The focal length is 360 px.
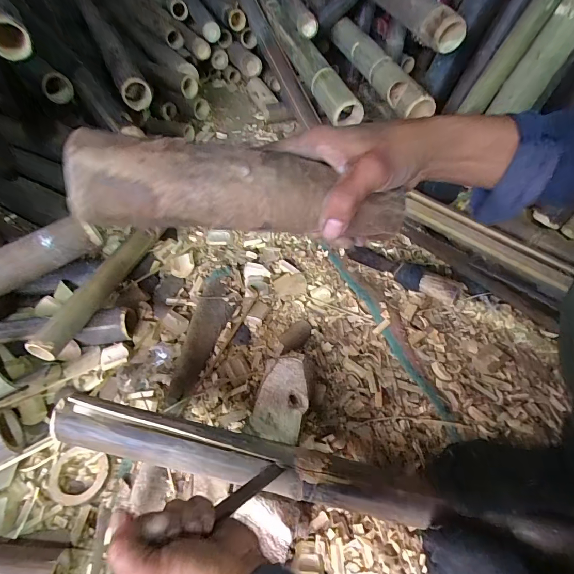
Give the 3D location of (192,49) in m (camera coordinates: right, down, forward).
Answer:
(-0.295, -0.743, 1.127)

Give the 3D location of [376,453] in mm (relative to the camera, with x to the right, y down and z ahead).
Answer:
(122, 227, 492)

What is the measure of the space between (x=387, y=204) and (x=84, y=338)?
520mm

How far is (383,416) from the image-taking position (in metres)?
0.532

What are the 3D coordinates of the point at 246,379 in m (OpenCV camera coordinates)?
(-0.062, 0.143, 0.558)

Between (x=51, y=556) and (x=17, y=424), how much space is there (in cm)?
19.4

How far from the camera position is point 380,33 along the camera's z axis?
3.621 ft

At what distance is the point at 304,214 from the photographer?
27.7cm

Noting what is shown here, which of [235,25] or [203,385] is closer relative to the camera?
[203,385]

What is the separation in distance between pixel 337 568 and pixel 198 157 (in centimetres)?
46.6

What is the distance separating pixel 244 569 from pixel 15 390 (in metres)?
0.458

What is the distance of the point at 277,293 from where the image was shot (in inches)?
26.30

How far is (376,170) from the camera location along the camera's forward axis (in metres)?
0.265

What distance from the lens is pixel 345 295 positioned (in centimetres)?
66.0

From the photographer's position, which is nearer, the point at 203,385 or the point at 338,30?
the point at 203,385

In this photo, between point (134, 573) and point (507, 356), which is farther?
point (507, 356)

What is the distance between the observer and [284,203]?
0.876 ft

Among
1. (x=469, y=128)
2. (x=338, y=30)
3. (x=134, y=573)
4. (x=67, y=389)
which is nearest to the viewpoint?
(x=134, y=573)

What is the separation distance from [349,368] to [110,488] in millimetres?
375

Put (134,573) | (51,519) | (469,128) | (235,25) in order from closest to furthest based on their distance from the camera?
1. (134,573)
2. (469,128)
3. (51,519)
4. (235,25)

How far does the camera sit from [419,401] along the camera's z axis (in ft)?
1.772

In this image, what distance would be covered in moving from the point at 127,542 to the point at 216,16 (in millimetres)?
1401

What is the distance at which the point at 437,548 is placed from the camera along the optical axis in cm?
38.9
